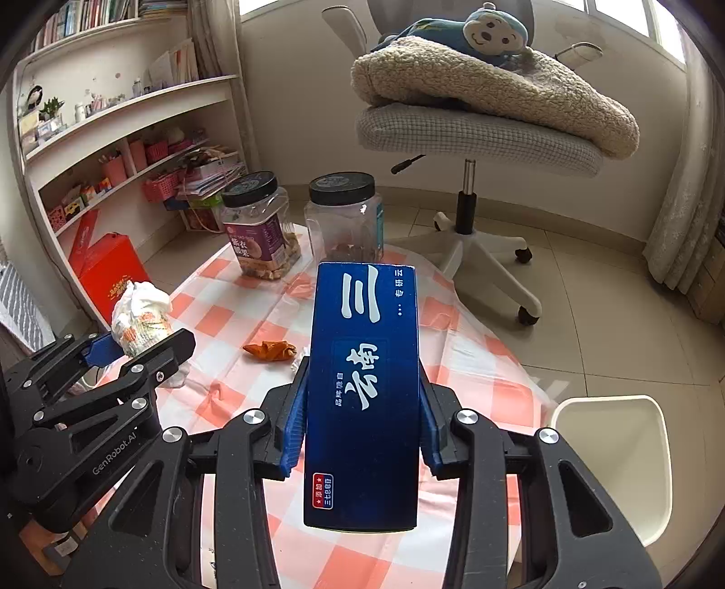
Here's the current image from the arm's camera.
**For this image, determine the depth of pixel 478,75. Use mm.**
Maybe 288 mm.

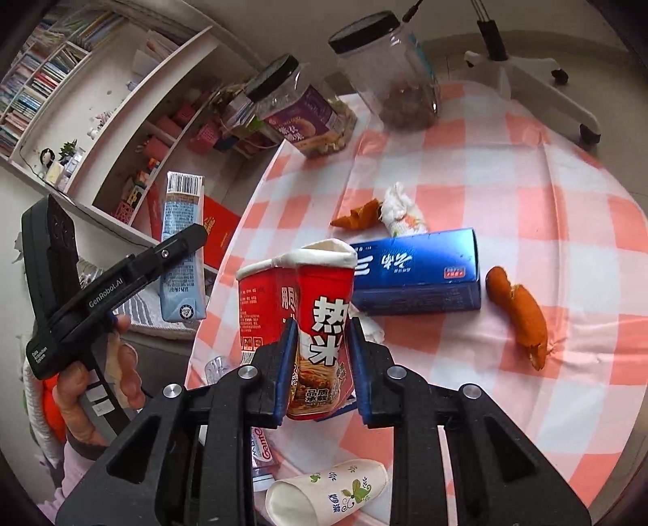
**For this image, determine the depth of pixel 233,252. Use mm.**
Maybe 449 mm.

